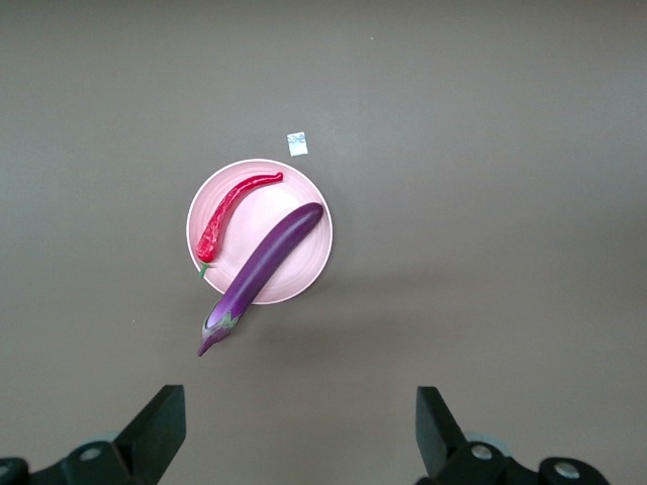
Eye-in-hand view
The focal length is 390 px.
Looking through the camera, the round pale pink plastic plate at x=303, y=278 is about 21.4 inches away.
